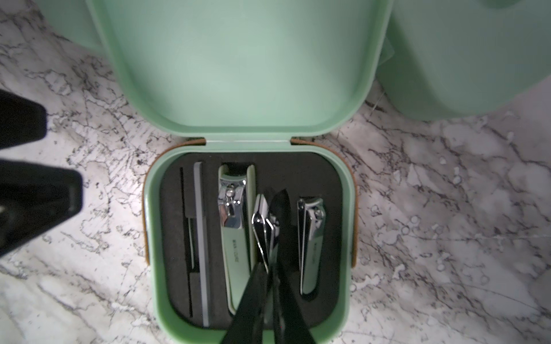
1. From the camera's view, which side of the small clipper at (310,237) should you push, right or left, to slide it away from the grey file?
left
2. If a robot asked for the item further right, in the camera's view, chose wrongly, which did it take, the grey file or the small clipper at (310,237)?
the grey file
